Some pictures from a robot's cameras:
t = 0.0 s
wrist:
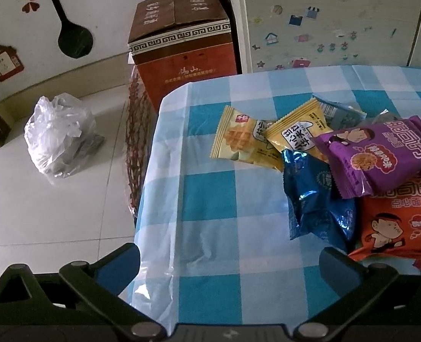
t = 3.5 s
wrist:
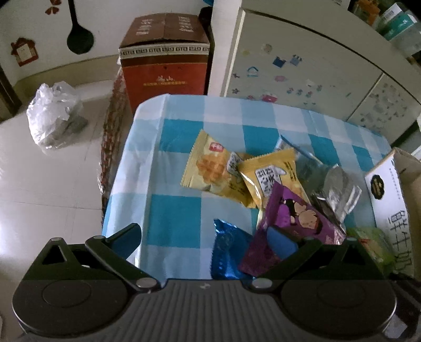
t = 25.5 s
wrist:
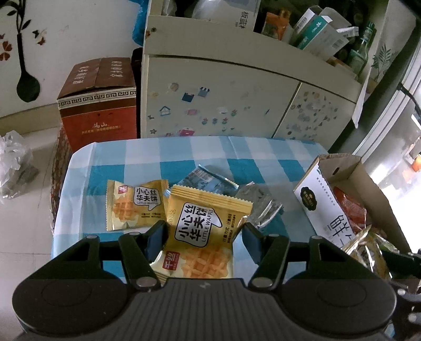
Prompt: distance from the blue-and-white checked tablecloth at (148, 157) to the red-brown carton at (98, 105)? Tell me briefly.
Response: Just about 0.250m.

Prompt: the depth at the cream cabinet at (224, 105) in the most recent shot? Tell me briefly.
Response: I'd estimate 0.310m.

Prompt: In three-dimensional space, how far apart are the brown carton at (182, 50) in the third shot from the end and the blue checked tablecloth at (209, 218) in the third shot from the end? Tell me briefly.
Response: Close to 0.397m.

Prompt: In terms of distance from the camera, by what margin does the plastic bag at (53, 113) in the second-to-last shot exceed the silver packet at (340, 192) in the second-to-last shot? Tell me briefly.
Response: The gap is 0.231m.

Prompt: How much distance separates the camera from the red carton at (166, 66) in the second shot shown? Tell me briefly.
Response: 0.396m, roughly.

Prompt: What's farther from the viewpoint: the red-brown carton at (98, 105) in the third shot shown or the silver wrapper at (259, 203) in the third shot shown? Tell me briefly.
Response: Looks like the red-brown carton.

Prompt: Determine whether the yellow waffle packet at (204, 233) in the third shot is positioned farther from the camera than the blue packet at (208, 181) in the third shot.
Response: no

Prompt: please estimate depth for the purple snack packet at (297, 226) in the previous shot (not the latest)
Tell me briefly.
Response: 0.149m.

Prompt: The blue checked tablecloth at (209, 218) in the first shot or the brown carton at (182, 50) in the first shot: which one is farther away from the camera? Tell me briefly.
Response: The brown carton sits farther back.

